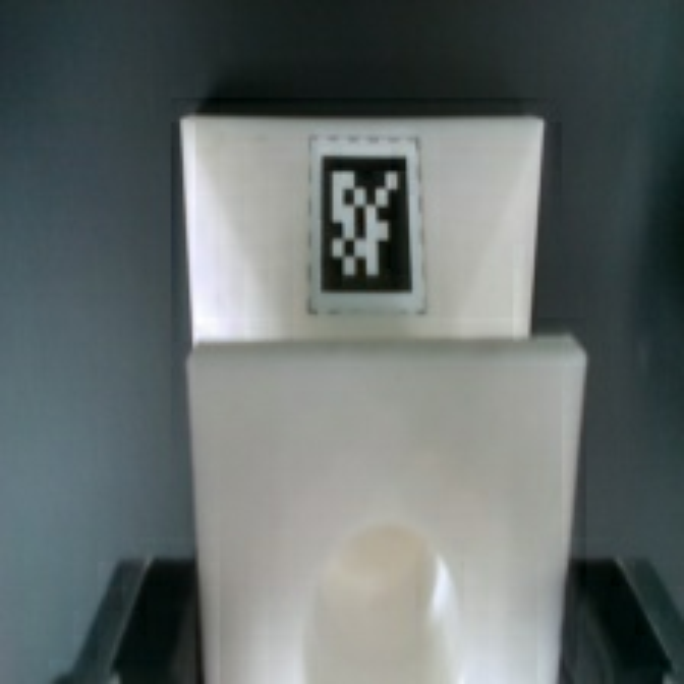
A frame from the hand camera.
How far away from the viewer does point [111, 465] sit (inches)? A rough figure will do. 5 in
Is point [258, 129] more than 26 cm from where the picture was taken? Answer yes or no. no
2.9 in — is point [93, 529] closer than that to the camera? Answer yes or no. no
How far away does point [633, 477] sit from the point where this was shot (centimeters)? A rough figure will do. 14 cm
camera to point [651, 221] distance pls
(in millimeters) 131 mm
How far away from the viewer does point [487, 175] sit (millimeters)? 115 mm
